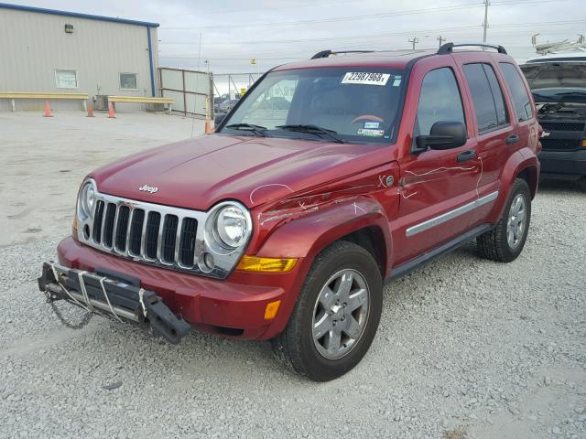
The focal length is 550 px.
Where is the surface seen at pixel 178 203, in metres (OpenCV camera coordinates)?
(-0.61, -0.08, 2.89)

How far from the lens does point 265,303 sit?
2.69 metres

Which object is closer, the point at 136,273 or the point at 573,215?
the point at 136,273

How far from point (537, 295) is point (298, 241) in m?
2.66

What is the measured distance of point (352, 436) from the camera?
2729 millimetres

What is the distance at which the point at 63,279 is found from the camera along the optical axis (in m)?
3.12

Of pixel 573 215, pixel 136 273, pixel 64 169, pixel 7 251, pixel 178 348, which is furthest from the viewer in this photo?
pixel 64 169

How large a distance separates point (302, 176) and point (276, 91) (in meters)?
1.72

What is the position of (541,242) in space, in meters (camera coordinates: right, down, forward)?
(2.69, 0.25, 5.92)

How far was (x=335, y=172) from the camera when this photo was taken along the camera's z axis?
10.3ft

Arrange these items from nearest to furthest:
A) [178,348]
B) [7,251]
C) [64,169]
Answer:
1. [178,348]
2. [7,251]
3. [64,169]

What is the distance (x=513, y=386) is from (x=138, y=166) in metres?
2.60

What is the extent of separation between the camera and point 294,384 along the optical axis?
320 centimetres

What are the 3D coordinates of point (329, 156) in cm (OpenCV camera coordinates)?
(22, -38, 331)

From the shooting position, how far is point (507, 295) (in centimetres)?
449

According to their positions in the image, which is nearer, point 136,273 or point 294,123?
point 136,273

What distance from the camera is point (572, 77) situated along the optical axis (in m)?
8.74

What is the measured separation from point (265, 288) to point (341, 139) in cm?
141

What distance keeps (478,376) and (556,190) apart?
644cm

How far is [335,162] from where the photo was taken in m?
3.21

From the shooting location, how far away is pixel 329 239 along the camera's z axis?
2924 millimetres

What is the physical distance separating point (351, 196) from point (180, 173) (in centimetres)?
100

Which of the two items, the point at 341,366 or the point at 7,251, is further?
the point at 7,251
